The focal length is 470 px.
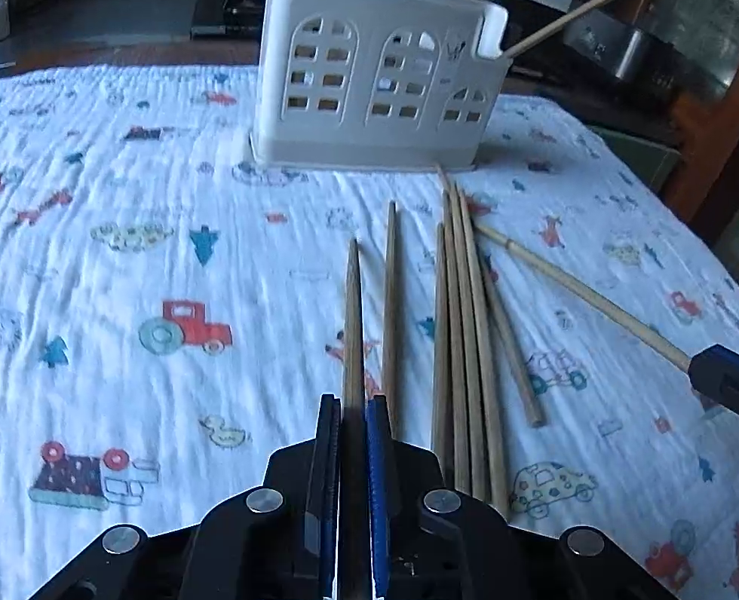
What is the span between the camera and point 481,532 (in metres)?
0.065

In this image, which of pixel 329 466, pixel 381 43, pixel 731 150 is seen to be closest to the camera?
pixel 329 466

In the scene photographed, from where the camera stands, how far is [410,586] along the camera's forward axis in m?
0.061

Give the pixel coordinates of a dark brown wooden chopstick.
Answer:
(352, 333)

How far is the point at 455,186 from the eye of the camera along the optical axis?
1.107 feet

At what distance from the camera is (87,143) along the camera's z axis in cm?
31.0

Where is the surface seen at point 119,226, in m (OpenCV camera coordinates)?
(-0.153, -0.045, 0.253)

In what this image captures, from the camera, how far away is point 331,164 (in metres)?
0.345

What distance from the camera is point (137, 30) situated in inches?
22.41

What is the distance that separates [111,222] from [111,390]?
121mm

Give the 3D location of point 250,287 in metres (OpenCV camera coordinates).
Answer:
(-0.063, -0.007, 0.244)

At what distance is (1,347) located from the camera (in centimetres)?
17.7

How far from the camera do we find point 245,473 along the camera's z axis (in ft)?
0.572

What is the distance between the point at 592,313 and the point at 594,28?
961 mm

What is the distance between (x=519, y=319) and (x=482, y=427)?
0.283 feet

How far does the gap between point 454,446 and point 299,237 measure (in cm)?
15.3

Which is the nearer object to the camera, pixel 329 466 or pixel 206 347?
pixel 329 466

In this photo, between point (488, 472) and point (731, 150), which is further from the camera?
point (731, 150)
